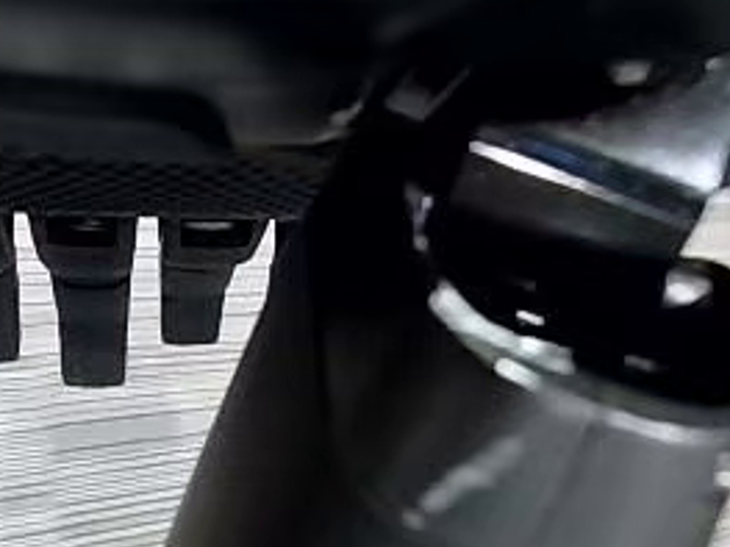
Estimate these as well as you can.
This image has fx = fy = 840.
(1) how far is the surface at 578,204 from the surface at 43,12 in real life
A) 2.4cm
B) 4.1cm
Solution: B
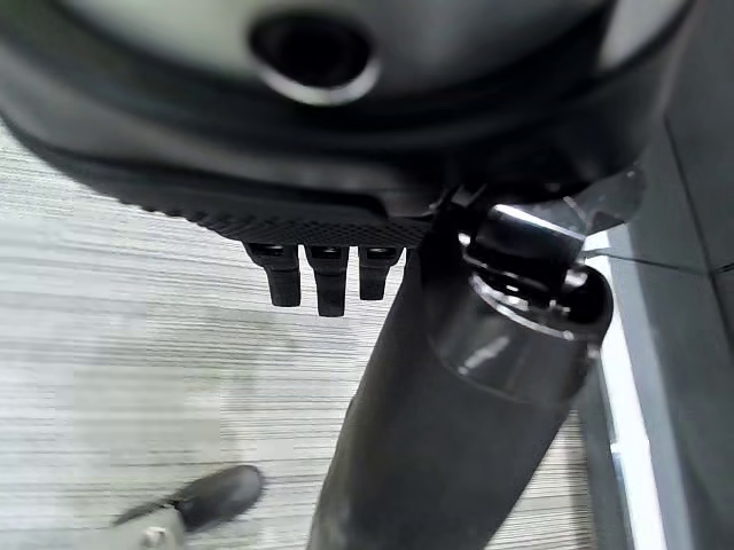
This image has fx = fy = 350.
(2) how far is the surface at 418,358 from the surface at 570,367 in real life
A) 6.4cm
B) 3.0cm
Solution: B
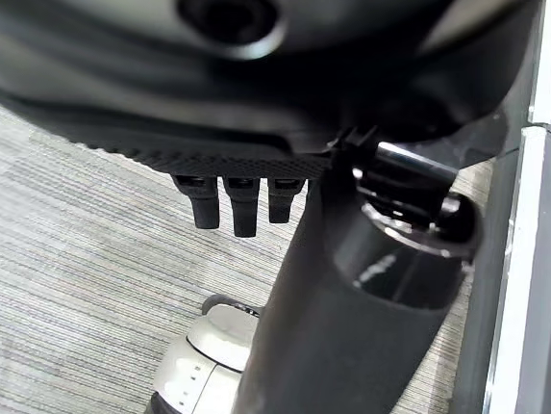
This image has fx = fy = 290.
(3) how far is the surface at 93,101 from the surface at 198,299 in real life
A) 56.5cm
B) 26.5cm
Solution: A
